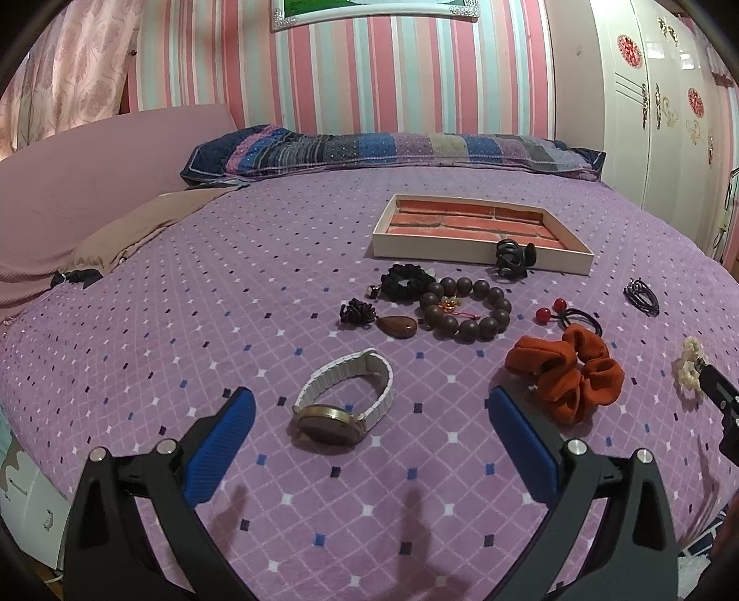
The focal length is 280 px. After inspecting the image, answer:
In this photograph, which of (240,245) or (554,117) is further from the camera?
(554,117)

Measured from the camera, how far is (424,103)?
147.9 centimetres

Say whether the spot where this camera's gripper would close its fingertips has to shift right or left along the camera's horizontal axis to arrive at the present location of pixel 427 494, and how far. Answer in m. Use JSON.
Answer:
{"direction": "right", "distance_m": 0.036}

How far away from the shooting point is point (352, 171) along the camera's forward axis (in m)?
1.095

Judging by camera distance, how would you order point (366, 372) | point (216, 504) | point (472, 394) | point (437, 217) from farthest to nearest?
point (437, 217) → point (366, 372) → point (472, 394) → point (216, 504)

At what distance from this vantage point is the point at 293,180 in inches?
40.81

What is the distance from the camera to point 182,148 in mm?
1138

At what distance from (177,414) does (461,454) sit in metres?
0.229

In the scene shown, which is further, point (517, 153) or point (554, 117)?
point (554, 117)

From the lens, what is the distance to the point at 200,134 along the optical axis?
1.261 m

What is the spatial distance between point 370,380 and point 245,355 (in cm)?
12.0

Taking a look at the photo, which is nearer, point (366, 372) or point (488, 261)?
point (366, 372)

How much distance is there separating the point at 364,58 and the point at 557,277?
185.6 centimetres

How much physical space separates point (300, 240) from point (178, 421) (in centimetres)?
36.7

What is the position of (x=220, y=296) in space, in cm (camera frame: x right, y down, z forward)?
(-19.3, -0.9, 33.3)

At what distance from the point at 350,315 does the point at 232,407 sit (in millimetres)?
178

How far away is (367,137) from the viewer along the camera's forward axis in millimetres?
1176

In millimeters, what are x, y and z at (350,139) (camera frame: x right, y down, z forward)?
(-92, -772, 1187)

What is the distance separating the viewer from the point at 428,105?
4.874 feet

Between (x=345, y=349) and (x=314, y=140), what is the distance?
4.549 feet

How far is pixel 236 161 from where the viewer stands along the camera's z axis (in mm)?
1216

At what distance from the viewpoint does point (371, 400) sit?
0.208m

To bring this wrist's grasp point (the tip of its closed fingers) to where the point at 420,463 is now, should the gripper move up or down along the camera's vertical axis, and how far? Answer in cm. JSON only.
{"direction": "down", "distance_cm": 6.9}

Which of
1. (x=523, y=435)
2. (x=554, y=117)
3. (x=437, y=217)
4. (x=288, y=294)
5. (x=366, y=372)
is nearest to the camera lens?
(x=523, y=435)

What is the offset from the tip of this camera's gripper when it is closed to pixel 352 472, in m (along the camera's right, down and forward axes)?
(-0.011, 0.077, 0.033)

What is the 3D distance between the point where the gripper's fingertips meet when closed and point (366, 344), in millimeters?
123

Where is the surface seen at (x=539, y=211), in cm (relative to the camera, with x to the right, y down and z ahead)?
(36.5, -19.8, 51.0)
